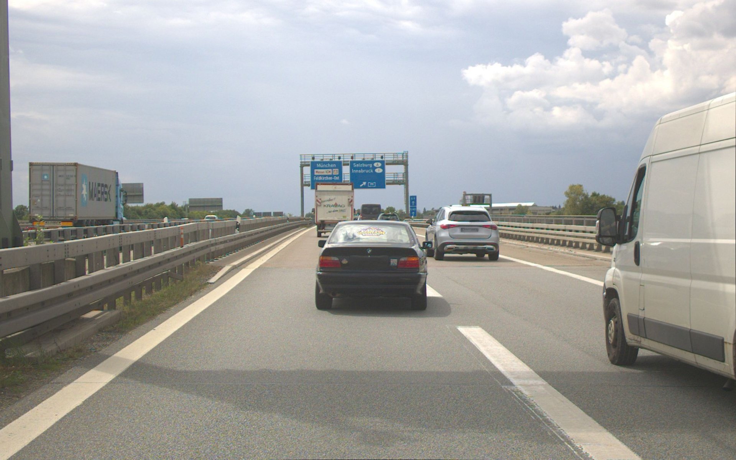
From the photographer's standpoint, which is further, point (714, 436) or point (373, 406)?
point (373, 406)

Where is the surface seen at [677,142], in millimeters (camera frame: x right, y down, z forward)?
(2635, -694, 11076)

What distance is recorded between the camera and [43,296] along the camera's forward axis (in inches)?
519

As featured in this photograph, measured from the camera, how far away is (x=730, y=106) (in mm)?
10170

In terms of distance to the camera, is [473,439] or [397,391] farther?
[397,391]

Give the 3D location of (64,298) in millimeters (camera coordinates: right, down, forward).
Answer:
(-2973, 716, 12990)

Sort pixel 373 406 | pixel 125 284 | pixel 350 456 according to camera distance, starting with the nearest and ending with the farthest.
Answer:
pixel 350 456
pixel 373 406
pixel 125 284

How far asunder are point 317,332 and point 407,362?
323cm

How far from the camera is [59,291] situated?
12897mm

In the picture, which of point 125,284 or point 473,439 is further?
point 125,284

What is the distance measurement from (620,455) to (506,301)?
13748mm

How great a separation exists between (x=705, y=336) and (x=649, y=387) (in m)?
1.48

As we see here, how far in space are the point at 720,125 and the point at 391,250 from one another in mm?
8362

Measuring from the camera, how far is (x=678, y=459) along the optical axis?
26.7 feet

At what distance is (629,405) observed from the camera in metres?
10.4

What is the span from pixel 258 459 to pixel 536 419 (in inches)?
99.4

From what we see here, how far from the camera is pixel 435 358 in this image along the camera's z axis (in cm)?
1359

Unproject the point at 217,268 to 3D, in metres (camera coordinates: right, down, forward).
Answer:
(-3.46, 1.00, 30.59)

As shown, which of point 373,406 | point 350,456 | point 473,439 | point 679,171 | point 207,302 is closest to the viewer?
point 350,456

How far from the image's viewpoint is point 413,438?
343 inches

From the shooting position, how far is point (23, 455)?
8191 millimetres

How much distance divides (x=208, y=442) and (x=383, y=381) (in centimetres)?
330

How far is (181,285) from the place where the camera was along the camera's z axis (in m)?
24.6
